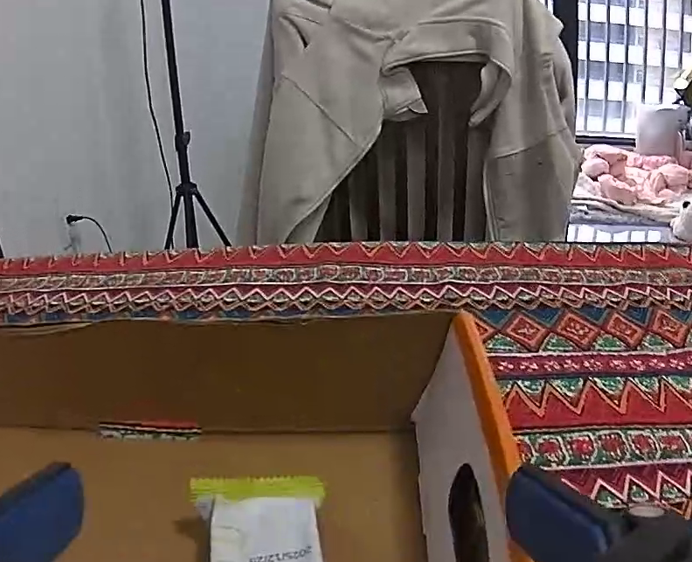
> Distance from camera to the surface at (33,216) minus distance to the surface at (536,312): what is it? Use millimetres. Reply in plain English.
The surface at (33,216) is farther by 896 millimeters.
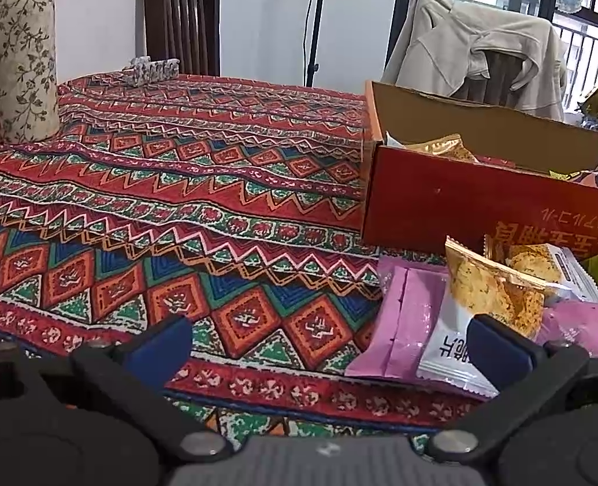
> Distance from camera to the surface at (485,26) minus distance to the surface at (403,95): what is it? Use millimetres. Reply in plain English.
The surface at (485,26) is farther by 604 millimeters.
